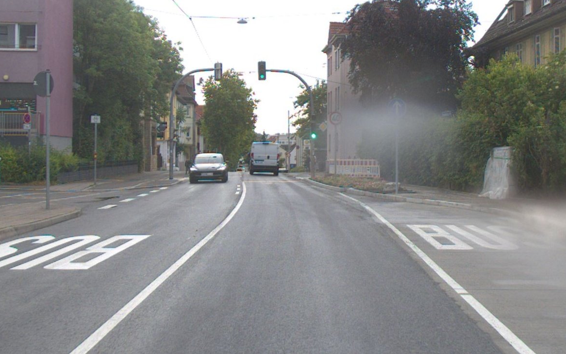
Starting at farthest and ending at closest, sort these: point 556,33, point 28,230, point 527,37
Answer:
1. point 527,37
2. point 556,33
3. point 28,230

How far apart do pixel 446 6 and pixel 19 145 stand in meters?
24.1

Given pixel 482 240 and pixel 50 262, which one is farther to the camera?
pixel 482 240

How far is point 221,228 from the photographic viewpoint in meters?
15.1

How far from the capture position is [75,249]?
40.0 feet

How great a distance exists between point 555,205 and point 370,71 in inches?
1077

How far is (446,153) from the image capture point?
28.0 metres

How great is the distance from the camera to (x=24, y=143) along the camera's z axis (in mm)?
35236

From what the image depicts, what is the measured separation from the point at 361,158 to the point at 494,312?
42936 mm

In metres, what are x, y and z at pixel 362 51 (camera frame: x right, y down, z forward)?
(4.69, -7.05, 45.72)

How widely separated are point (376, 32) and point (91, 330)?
39924mm

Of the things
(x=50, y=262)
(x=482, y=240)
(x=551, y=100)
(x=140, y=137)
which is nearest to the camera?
(x=50, y=262)

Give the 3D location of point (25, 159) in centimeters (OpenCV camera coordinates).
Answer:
(-1094, -72, 3396)

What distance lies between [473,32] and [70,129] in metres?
23.2

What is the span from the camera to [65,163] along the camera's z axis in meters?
36.4

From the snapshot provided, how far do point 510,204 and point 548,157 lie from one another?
94.8 inches

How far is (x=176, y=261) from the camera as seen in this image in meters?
10.8

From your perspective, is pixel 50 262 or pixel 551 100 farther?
pixel 551 100

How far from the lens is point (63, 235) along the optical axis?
14.0m

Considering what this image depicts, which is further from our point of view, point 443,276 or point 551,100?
point 551,100

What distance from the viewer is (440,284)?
29.1 ft

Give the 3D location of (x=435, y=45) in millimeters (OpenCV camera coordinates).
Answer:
(8532, -7037, 43352)

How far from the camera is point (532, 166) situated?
75.5ft
